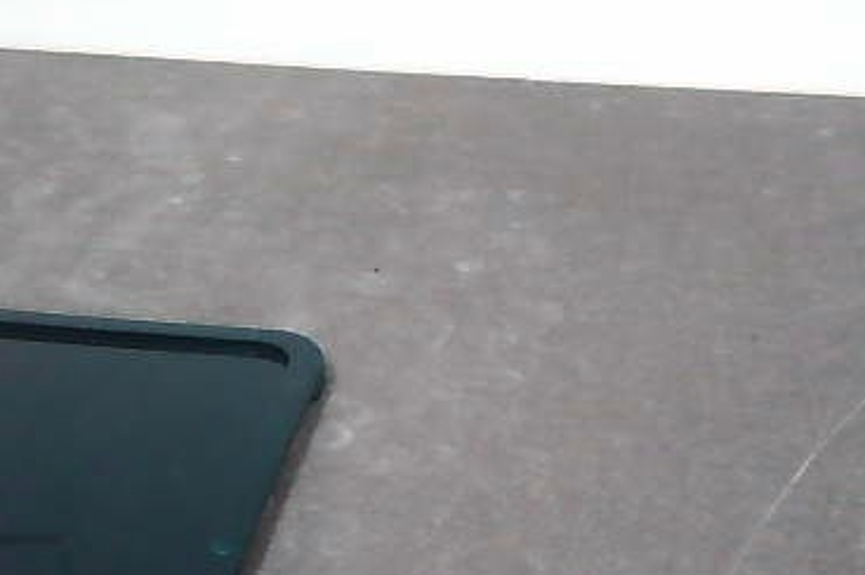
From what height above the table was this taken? The lens's height over the table is 8.2 in.
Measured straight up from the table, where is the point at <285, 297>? Relative to the table, the height of the point at <285, 297> is 0.0 in.
